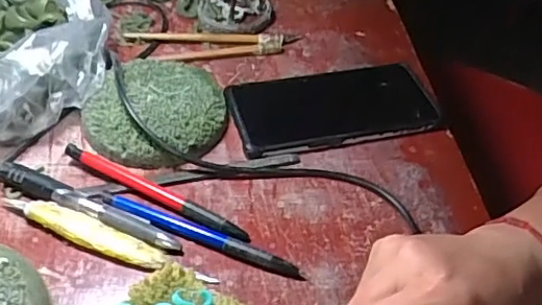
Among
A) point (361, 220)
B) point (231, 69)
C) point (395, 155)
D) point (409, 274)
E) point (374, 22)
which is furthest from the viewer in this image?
point (374, 22)

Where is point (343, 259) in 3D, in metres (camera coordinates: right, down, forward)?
(0.046, 0.068, 0.377)

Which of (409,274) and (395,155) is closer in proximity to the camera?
(409,274)

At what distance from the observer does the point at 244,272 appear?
0.364 meters

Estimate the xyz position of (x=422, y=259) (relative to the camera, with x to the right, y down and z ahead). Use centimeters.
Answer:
(7.3, 5.1, 28.3)

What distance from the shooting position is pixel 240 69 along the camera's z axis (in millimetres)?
507

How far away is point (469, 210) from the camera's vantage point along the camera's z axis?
16.26 inches

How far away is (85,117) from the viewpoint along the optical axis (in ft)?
1.410

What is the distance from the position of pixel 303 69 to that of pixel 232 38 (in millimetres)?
70

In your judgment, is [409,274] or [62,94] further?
[62,94]

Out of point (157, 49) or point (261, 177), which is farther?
point (157, 49)

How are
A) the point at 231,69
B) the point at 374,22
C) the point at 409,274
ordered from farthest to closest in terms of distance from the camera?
1. the point at 374,22
2. the point at 231,69
3. the point at 409,274

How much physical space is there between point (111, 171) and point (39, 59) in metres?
0.090

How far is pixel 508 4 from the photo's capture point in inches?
68.54

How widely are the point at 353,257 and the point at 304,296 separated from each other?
0.145 ft

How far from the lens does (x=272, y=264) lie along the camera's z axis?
14.27 inches

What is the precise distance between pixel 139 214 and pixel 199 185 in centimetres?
5.1

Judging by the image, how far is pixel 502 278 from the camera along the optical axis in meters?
0.293

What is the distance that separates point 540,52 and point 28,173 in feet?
5.305

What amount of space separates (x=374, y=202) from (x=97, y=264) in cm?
19.0

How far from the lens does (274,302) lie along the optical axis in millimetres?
352

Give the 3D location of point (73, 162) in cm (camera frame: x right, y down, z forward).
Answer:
(-14.0, 0.7, 41.5)

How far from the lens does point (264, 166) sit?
16.70 inches
